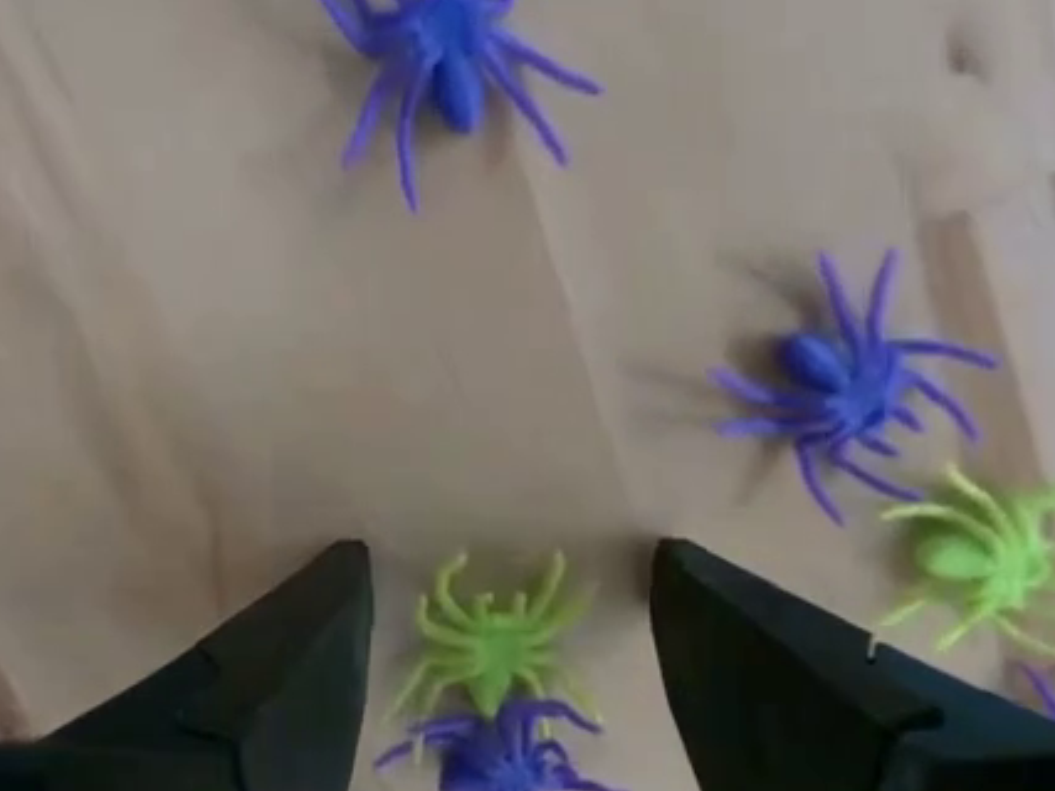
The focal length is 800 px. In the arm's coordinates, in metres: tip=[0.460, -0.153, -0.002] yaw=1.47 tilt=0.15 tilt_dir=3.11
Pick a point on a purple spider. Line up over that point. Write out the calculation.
Purple spider: pixel (500, 760)
Spot straight below the gripper: (522, 572)
Gap right in the image ≈ -0.002 m
Gap up in the image ≈ -0.028 m
Image right, in the arm's axes = (cos(yaw), sin(yaw)) = (cos(1.47), sin(1.47)) = (0.101, 0.995)
Image up, in the arm's axes = (-sin(yaw), cos(yaw)) = (-0.995, 0.101)
Move = gap right × image right + gap up × image up = -0.002 × (0.101, 0.995) + (-0.028) × (-0.995, 0.101) = (0.028, -0.005) m
New position = tip + move = (0.460, -0.153) + (0.028, -0.005) = (0.488, -0.158) m
Distance to move = √(0.028² + (-0.005)²) = 0.028 m
Lined up before moving (within 0.02 m)? 0.028 ≥ 0.02, so no
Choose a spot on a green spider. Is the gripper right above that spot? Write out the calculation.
Green spider: pixel (490, 638)
Spot straight below the gripper: (522, 572)
Gap right in the image ≈ -0.004 m
Gap up in the image ≈ -0.009 m
Image right, in the arm's axes = (cos(yaw), sin(yaw)) = (cos(1.47), sin(1.47)) = (0.101, 0.995)
Image up, in the arm's axes = (-sin(yaw), cos(yaw)) = (-0.995, 0.101)
Move = gap right × image right + gap up × image up = -0.004 × (0.101, 0.995) + (-0.009) × (-0.995, 0.101) = (0.009, -0.005) m
New position = tip + move = (0.460, -0.153) + (0.009, -0.005) = (0.469, -0.158) m
Distance to move = √(0.009² + (-0.005)²) = 0.010 m
Lined up (within 0.02 m)? 0.010 < 0.02, so yes
